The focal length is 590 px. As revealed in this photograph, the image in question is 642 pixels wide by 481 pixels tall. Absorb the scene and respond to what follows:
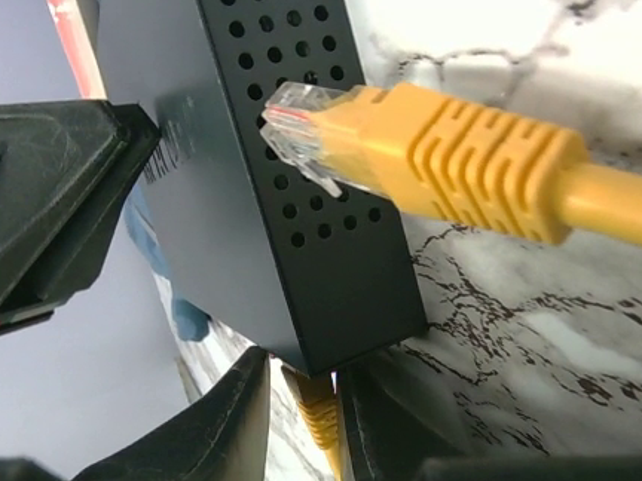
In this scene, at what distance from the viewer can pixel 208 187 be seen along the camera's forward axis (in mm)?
124

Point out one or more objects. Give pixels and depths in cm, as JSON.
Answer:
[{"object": "yellow plug", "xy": [320, 420], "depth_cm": 14.3}, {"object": "switch", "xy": [248, 116], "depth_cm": 9.5}]

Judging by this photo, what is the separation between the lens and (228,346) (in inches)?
13.02

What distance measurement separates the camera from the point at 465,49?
7.8 centimetres

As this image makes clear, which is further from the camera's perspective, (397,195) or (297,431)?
(297,431)

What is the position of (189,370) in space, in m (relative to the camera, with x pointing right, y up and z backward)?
(-0.143, -0.142, -0.628)

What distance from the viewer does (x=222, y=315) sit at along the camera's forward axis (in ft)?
0.519

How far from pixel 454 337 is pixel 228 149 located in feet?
0.167

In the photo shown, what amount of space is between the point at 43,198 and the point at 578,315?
0.450 feet

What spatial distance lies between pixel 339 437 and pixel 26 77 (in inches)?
21.64

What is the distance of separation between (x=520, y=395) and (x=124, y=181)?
0.123 metres

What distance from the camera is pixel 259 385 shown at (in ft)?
0.410

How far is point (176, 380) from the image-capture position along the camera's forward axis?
0.730 m

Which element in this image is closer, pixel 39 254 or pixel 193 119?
pixel 193 119

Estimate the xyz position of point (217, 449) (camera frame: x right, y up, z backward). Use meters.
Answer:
(-0.015, -0.030, -0.082)

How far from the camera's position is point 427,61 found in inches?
3.37

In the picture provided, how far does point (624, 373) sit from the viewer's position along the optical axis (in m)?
0.068

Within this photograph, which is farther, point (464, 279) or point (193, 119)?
point (193, 119)
